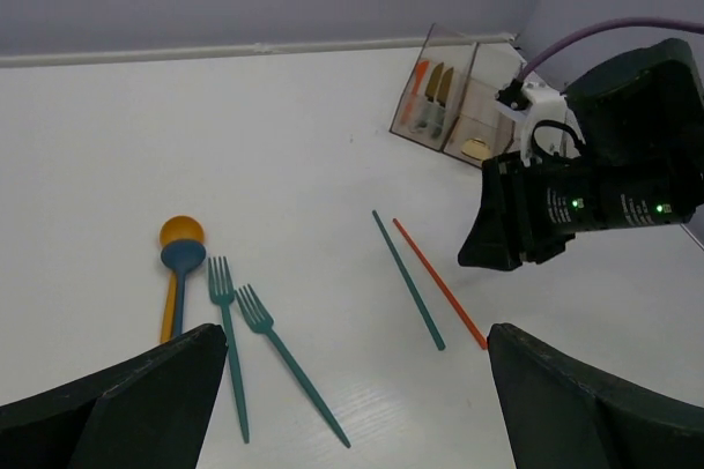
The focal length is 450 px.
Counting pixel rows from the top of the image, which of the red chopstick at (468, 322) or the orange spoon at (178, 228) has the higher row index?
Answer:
The red chopstick.
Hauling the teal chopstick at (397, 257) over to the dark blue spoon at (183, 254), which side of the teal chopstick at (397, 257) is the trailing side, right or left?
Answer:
Right.
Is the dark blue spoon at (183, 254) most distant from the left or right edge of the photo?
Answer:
Right.
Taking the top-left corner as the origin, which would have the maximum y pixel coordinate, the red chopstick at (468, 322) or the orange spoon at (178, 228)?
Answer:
The red chopstick.
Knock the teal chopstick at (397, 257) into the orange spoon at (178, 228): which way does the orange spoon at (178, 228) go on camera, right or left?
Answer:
Left.
